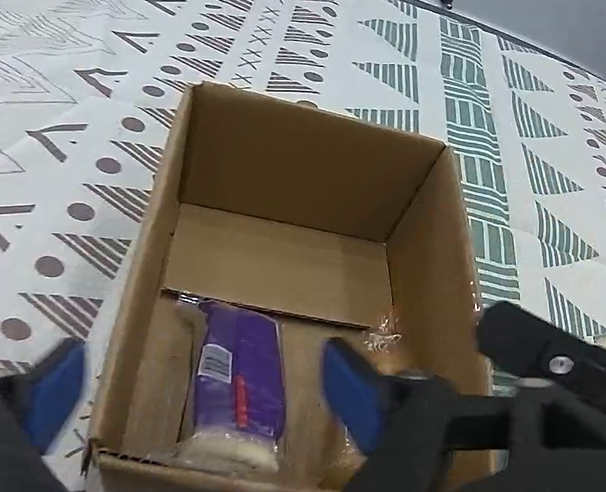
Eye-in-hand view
Next: the spot at (x=600, y=37) or the spot at (x=94, y=293), which is closer to the camera?
The spot at (x=94, y=293).

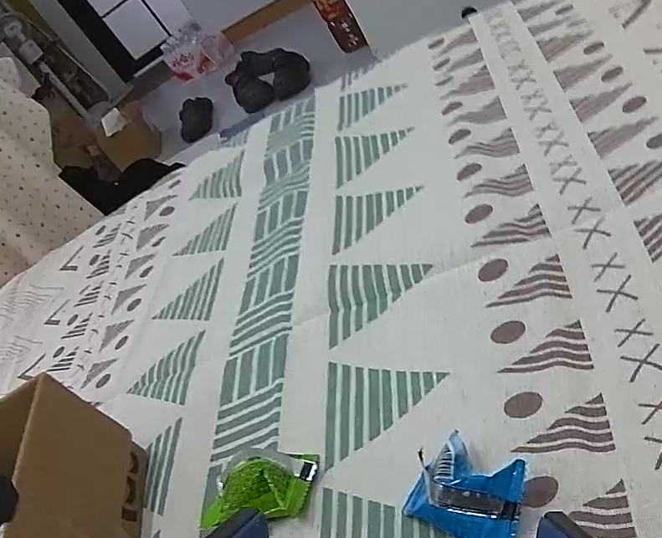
Next: the spot at (x=118, y=236) or the spot at (x=433, y=494), which is closer to the camera?
The spot at (x=433, y=494).

